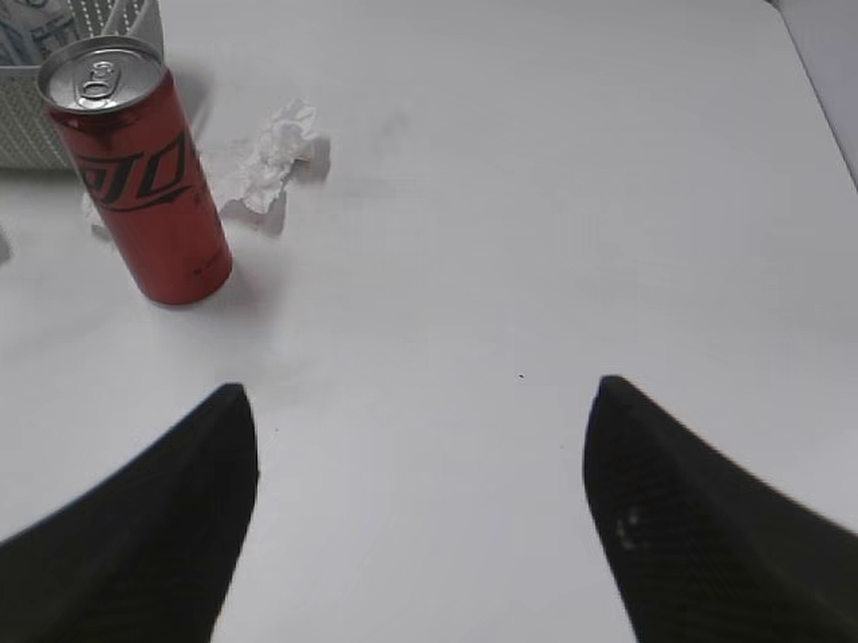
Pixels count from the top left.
Q1. The can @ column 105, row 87: offset from the fingertips, in the hand frame?
A1. 13.2 centimetres to the left, 3.8 centimetres up, 19.6 centimetres forward

Q2. Please say if the basket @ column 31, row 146 is on the left or right of the tool.
A2. left

Q3. Tell me how much farther the gripper must advance to line up with the basket.
A3. ~32.2 centimetres

